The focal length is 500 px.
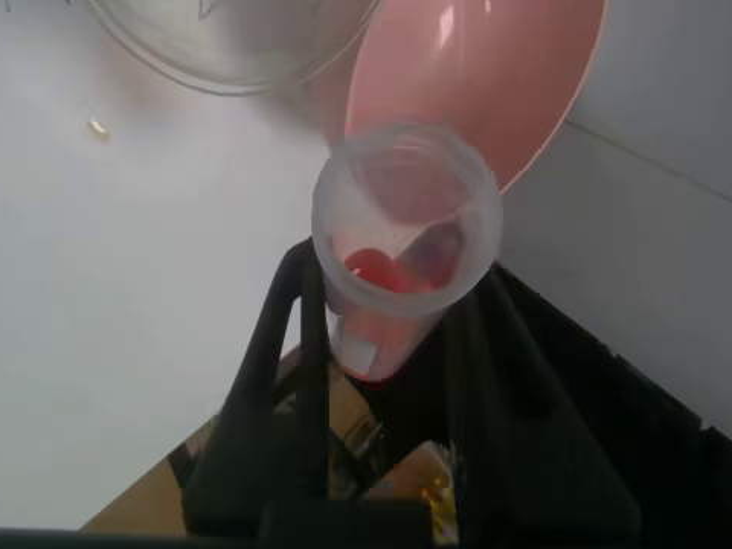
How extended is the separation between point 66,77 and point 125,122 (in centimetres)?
2.8

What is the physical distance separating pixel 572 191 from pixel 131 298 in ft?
1.351

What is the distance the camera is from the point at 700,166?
1.138 feet

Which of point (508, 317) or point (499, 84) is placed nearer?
point (508, 317)

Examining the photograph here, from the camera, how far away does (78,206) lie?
0.212 meters

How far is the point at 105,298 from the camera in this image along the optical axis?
0.813 feet

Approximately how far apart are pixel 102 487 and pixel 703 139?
46.7 centimetres

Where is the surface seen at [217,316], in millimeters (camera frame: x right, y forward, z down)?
(-93, 306, 26)

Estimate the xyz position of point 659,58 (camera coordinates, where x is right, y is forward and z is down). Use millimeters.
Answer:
(181, 314, -133)

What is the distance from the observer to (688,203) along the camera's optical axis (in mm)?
379

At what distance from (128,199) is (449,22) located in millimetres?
183

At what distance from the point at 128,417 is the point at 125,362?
51mm

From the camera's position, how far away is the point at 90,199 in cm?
21.4

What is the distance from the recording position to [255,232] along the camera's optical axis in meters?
0.284

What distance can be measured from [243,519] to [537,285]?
0.727m

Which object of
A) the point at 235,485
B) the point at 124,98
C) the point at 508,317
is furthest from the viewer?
the point at 124,98

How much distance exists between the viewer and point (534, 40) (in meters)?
0.260

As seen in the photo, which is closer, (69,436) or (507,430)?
(507,430)

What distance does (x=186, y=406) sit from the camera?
33.8 cm

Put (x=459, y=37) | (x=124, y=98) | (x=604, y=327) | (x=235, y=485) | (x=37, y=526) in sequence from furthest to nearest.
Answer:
(x=604, y=327) > (x=37, y=526) > (x=459, y=37) > (x=124, y=98) > (x=235, y=485)

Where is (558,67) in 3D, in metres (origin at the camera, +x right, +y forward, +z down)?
(0.099, 0.261, -0.107)

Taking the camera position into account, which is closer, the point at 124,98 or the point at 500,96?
the point at 124,98

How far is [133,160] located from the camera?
0.216 m
